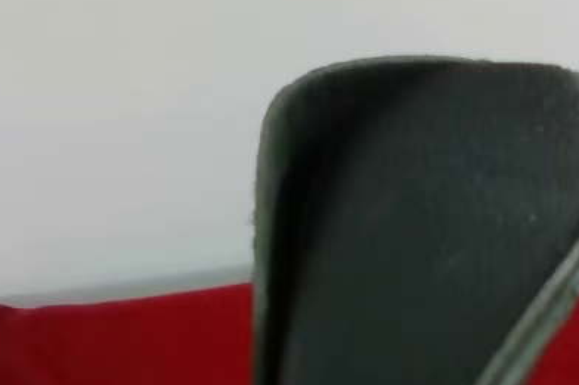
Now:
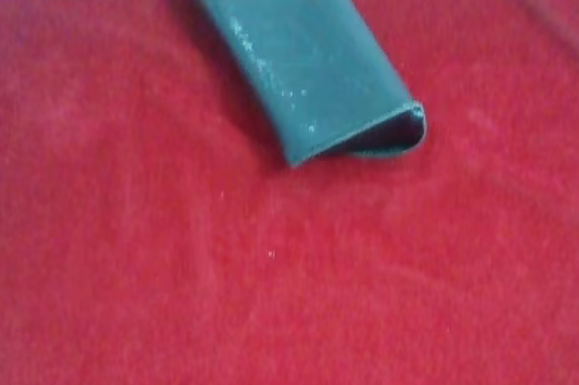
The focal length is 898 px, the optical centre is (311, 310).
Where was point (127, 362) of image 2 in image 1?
out of view
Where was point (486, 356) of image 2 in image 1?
out of view
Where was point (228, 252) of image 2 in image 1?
out of view
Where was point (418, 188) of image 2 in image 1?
out of view
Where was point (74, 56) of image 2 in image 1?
out of view
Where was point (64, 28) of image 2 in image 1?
out of view
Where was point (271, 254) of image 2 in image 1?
out of view
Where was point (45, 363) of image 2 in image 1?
out of view
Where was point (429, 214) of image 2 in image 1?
out of view
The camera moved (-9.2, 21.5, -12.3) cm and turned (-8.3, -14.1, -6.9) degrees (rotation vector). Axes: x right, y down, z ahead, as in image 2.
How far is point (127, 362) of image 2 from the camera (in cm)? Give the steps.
Match in image 1: out of view, so can't triangulate
Depth by eye ≈ 39.1 cm
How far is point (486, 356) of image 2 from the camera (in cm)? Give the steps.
Match in image 1: out of view, so can't triangulate
Depth by eye ≈ 41.0 cm
